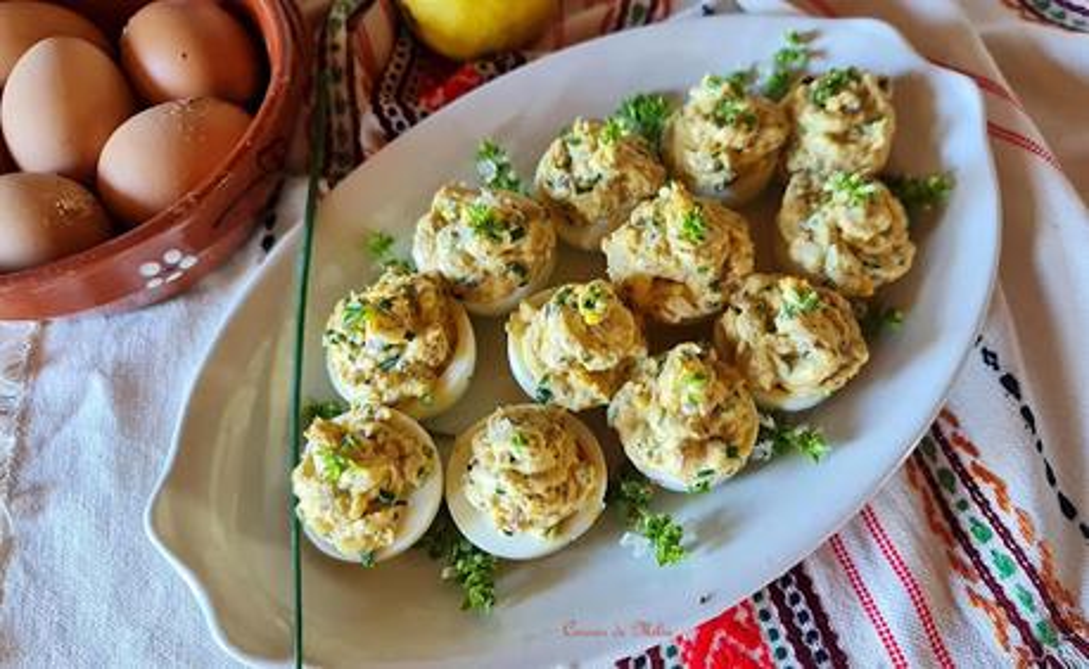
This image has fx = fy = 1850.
**Question:** Please determine how far apart the hard-boiled egg white at (523,542) and the stuffed egg half at (366,485) are. Roughly is fine.
**Answer:** 5 centimetres.

**Question:** the camera and the brown egg at (167,155) more than 30 centimetres apart?
**Answer:** Yes.

**Question:** The chopped green herb garnish at (648,520) is how far from the camera? Roughly is fine.
**Answer:** 55 centimetres.

**Question:** What's the distance to the hard-boiled egg white at (523,542) from the camera position? Roughly is fine.
**Answer:** 55 centimetres.

**Question:** Is it more than 100 centimetres from the camera to the parsley sprig at (461,563)?
**Answer:** No.

**Question:** From where this photo was taken, how far away is the deviled egg at (525,480)? Roughly is fine.
**Answer:** 54 centimetres.

**Question:** Is the surface at (1011,46) farther from the camera than the stuffed egg half at (366,485)?
**Answer:** Yes.

**Question:** what depth is the surface at (784,575) at
Roughly is fine.
**Answer:** 57 centimetres.

